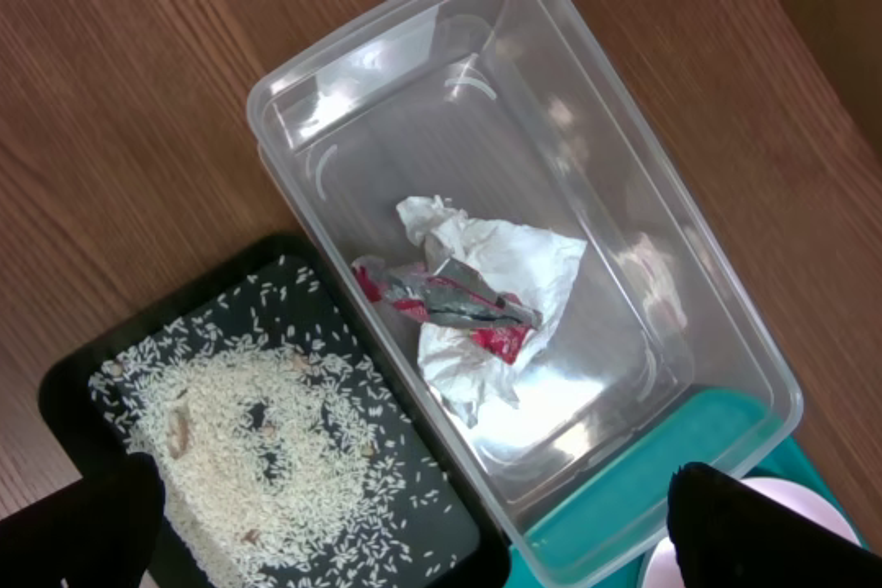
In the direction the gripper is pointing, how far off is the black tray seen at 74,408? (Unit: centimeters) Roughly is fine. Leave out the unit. 20
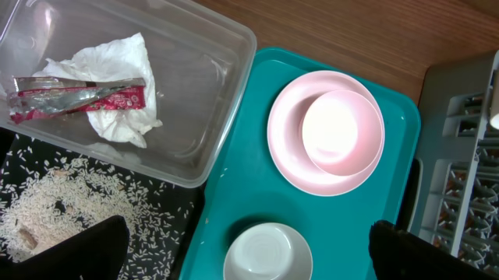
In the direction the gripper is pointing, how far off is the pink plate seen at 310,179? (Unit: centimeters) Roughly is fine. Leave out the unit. 25
